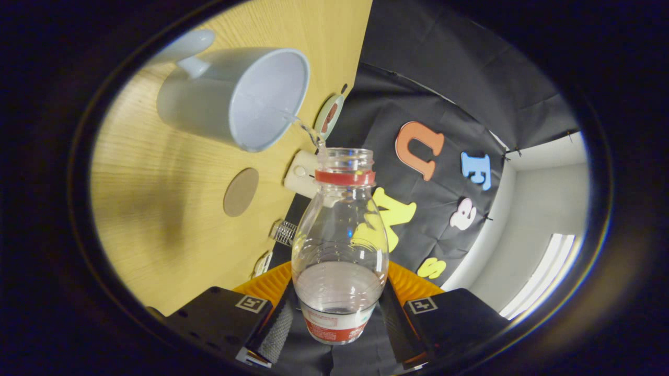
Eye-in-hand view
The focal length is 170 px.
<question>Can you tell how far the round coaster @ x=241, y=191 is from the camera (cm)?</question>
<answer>Approximately 28.0 centimeters.</answer>
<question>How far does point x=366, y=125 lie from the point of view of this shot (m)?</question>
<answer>Approximately 0.805 meters.</answer>
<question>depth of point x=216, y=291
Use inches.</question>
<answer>Approximately 2.4 inches.</answer>
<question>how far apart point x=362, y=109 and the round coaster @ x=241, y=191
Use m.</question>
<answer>Approximately 0.779 meters.</answer>
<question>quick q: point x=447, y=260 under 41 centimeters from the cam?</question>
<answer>No.</answer>
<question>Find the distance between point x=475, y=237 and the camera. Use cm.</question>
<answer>Approximately 102.3 centimeters.</answer>
